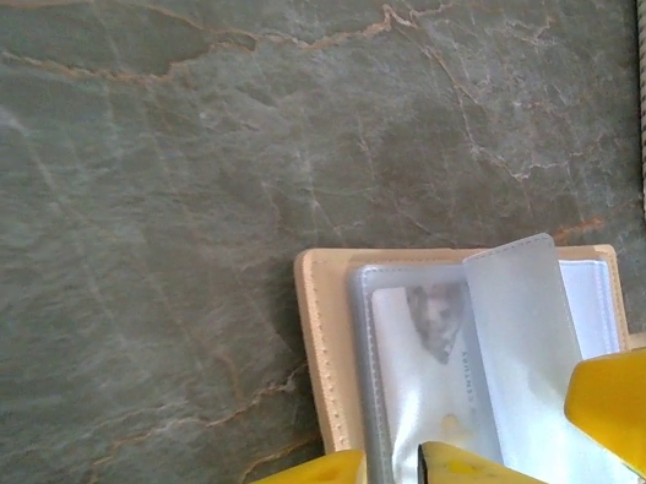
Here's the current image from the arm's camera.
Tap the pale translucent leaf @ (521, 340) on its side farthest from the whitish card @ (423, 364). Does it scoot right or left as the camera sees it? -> Left
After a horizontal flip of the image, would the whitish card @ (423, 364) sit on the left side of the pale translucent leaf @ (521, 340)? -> No
